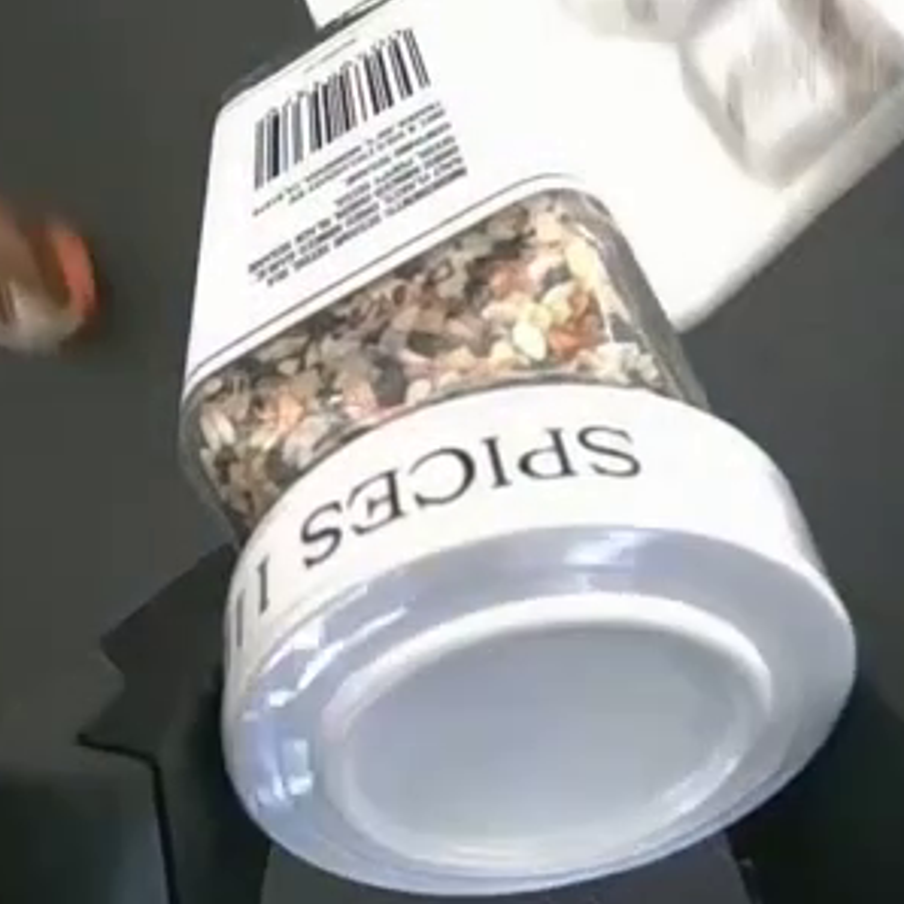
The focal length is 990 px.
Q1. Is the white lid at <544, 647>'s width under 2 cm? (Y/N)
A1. N.

